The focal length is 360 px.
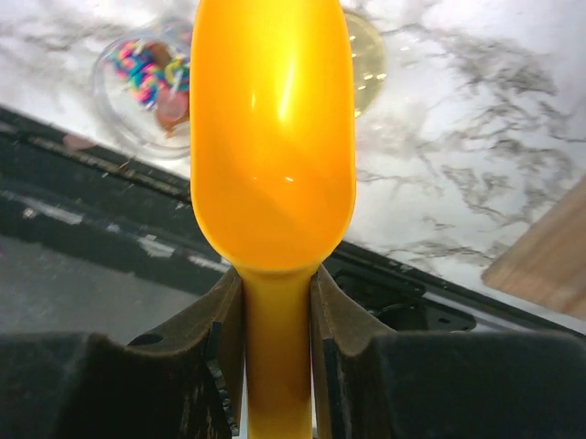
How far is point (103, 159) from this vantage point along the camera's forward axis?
33.9 centimetres

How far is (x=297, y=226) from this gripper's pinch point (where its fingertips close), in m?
0.024

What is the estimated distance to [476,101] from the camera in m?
0.289

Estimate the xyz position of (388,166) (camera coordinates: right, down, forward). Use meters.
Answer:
(0.084, -0.050, 0.327)

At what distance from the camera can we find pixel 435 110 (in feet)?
0.964

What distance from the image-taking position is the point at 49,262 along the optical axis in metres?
0.405

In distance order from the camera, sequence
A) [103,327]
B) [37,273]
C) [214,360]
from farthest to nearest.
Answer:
1. [103,327]
2. [37,273]
3. [214,360]

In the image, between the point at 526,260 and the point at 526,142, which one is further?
the point at 526,260

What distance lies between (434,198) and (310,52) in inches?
9.81

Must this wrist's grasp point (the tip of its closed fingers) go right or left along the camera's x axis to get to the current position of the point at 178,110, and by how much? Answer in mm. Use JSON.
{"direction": "left", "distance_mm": 79}

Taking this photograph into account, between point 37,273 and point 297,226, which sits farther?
point 37,273

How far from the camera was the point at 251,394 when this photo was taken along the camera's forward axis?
4.96 inches

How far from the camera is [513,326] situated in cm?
46.9

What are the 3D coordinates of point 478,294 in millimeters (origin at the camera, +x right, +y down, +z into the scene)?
(219, 86, 428)

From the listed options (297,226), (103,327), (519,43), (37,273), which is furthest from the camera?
(103,327)

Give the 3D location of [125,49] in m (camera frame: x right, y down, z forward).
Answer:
(-0.116, -0.118, 0.242)

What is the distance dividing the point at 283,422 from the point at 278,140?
0.343 ft

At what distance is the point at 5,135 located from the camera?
0.319m

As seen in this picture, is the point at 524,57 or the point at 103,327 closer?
the point at 524,57

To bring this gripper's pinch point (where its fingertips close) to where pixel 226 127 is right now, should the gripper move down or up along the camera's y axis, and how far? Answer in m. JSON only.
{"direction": "up", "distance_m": 0.055}

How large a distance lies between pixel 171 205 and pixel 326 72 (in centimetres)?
26.5

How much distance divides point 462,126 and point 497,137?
3.4cm

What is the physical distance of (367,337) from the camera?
2.88 inches

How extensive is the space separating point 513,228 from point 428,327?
15.8cm

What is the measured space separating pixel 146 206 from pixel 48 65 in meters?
0.142

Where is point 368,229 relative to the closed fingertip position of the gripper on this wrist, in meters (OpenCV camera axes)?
(0.081, -0.012, 0.221)

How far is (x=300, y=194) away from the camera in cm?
13.9
